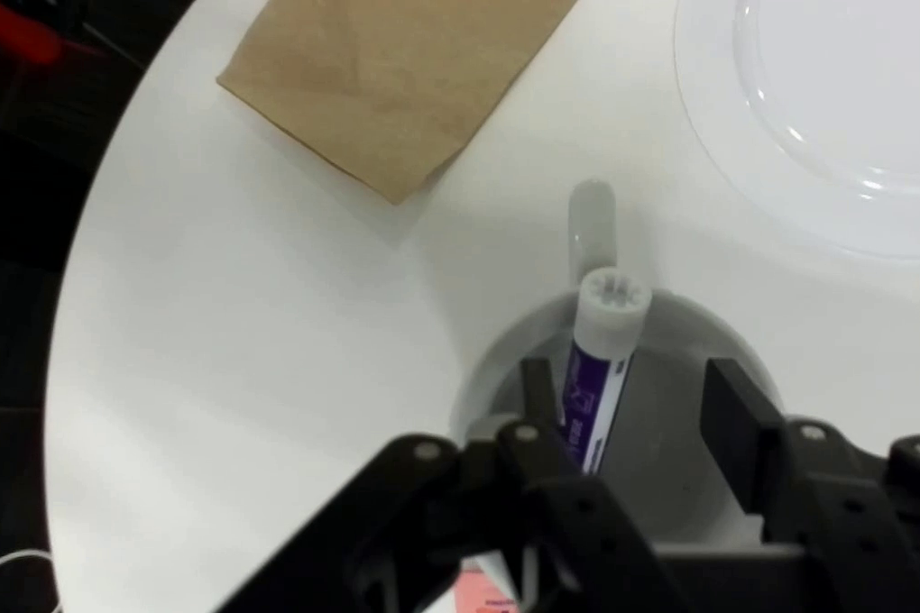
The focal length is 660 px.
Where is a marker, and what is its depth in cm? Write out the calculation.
Location: (614, 298)
Endpoints: (569, 361), (625, 377)
Apparent size = sqrt((625 - 569)**2 + (377 - 361)**2) = 58 px
True size ~ 1.6 cm
Distance = focal length * true size / apparent size = 660 * 1.6 / 58 = 18.2 cm
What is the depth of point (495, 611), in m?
0.258
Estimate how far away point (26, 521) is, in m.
1.046
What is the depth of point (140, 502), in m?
0.275
